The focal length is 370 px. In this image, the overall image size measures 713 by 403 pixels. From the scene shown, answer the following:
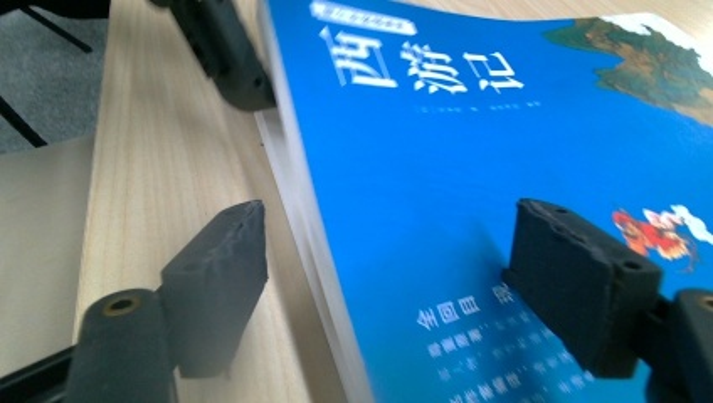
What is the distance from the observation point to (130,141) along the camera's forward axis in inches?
6.24

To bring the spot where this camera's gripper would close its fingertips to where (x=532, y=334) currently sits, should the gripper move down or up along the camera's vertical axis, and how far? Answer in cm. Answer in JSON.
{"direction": "down", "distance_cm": 2.5}

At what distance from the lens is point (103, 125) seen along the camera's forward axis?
0.162 meters

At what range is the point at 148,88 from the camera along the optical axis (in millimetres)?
180

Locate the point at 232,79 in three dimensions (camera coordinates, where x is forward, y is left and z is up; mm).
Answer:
(121, 41, 40)

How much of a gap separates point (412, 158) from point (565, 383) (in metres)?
0.065

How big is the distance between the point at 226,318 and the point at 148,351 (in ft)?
0.065

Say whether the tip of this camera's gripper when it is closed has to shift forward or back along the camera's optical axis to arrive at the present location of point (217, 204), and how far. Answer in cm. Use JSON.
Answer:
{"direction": "forward", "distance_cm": 3.3}

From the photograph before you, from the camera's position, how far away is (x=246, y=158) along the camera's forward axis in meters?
0.161

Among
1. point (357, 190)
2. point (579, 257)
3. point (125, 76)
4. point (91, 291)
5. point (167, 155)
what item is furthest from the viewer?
point (125, 76)

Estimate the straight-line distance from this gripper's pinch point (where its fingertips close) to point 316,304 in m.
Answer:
0.039

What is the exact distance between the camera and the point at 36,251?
0.175 m

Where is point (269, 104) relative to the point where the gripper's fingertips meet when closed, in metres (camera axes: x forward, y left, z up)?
(0.015, 0.039, 0.040)

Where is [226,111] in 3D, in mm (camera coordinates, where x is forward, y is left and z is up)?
(178, 63, 44)

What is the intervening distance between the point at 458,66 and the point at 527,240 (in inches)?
3.48

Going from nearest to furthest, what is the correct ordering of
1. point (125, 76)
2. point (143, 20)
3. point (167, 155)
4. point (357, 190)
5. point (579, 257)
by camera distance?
point (579, 257) → point (357, 190) → point (167, 155) → point (125, 76) → point (143, 20)

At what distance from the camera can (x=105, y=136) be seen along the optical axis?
159 millimetres

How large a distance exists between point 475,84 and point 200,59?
0.331ft

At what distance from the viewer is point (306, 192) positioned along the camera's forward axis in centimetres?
9.2

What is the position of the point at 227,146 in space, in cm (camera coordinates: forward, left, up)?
(16.4, 5.7, 2.4)

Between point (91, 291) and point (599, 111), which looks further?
point (599, 111)

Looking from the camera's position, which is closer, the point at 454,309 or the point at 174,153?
the point at 454,309

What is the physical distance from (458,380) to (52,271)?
0.192 m

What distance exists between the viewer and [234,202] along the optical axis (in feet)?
0.480

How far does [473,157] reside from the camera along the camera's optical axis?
0.114 meters

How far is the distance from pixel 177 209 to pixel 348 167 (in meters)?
0.083
